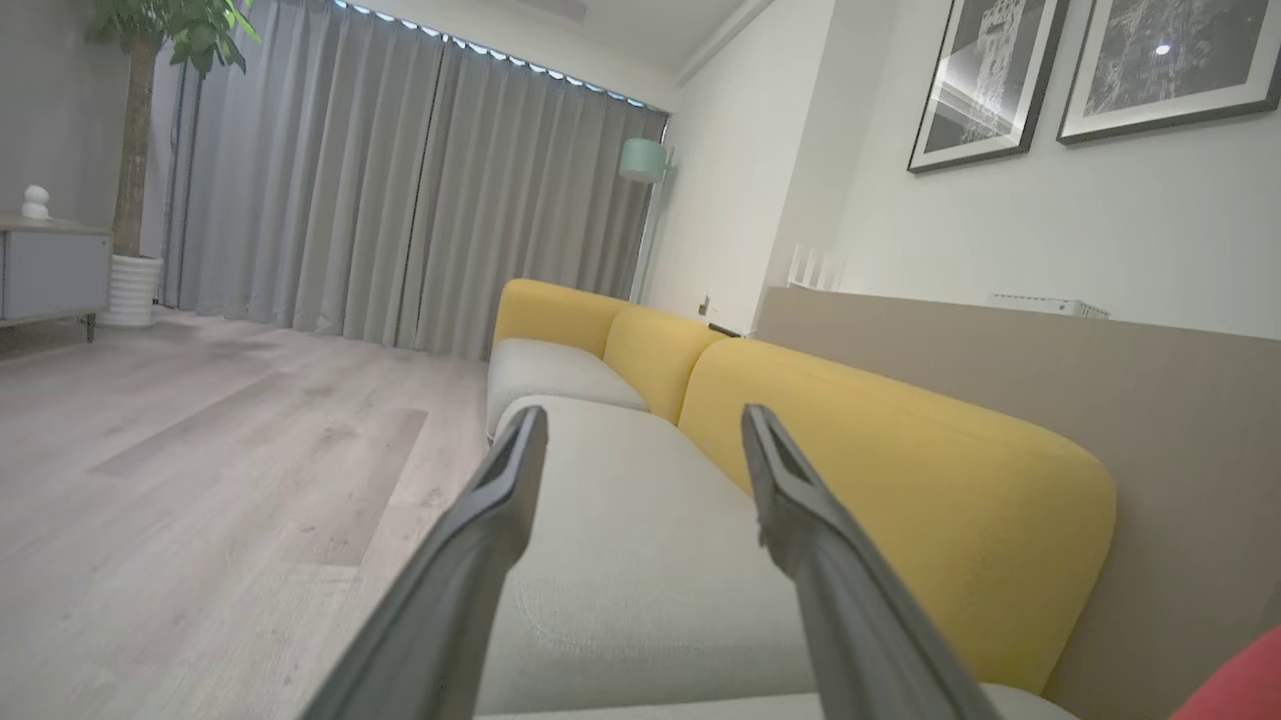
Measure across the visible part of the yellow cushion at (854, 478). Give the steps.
True size ≈ 109.9 cm
Opposite edges: (687, 397), (1089, 592)
Size in the image = √((1089 - 687)² + (592 - 397)²) = 447 px
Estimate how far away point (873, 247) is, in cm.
181.0
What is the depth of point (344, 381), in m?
2.342
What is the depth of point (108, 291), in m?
2.037
